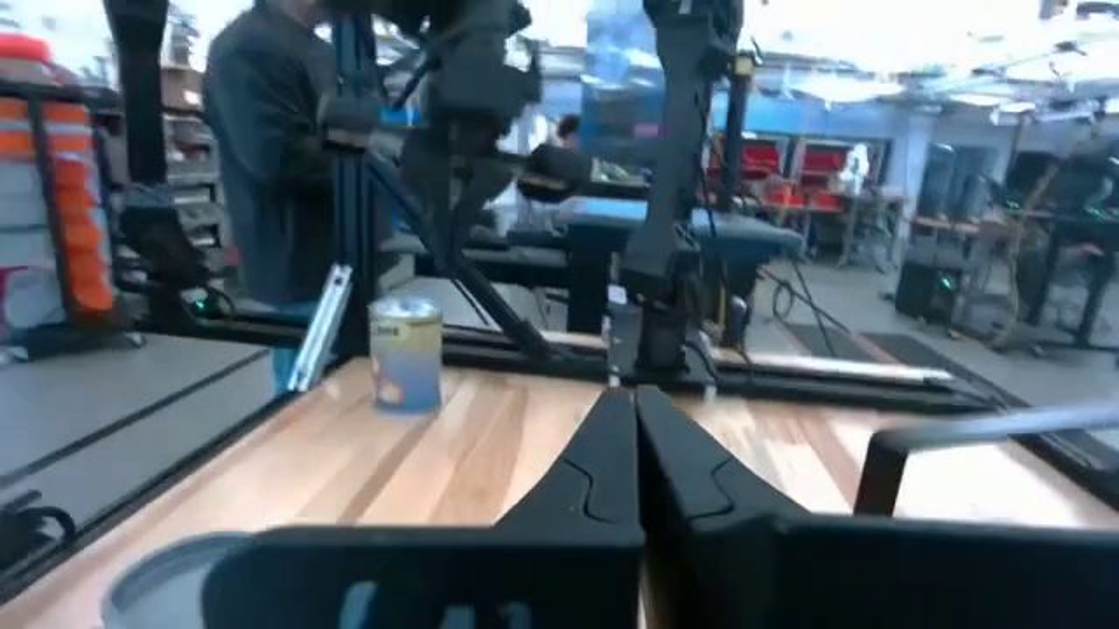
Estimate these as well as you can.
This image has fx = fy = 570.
I need the length of the can. In cm, please. Round it. Number only.
11
Tell me the distance from the viewpoint to the can. In cm, please. Round it. Number only.
53
how wide would u say the can is
In cm, please. Round it. Number only.
6
